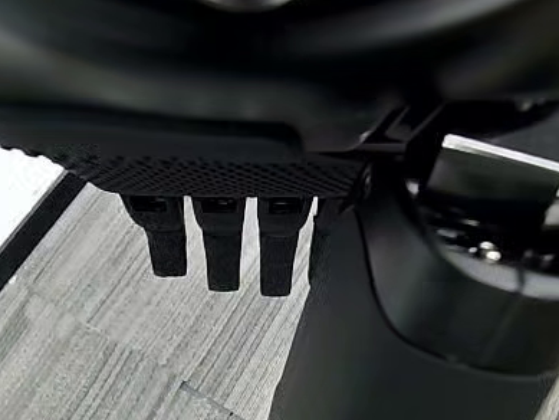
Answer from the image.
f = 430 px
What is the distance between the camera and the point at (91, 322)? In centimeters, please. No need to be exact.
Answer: 58
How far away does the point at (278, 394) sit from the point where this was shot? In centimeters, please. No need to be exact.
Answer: 10
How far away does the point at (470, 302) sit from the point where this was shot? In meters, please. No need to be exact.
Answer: 0.06
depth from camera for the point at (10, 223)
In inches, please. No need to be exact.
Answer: 25
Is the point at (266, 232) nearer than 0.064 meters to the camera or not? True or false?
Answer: False
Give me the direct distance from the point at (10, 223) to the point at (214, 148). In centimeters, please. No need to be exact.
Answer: 67
